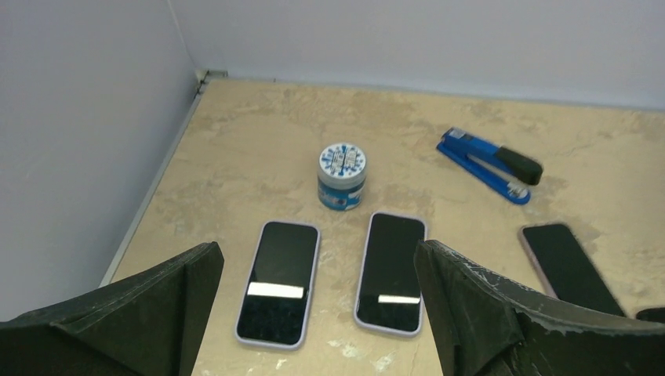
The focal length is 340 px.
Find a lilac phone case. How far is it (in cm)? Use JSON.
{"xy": [252, 342], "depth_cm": 35.0}
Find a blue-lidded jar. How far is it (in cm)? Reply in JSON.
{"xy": [343, 160], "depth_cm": 42.0}
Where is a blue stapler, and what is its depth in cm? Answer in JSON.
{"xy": [465, 148], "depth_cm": 49.2}
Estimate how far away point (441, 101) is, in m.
0.602
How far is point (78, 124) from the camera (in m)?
0.372
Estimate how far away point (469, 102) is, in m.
0.602
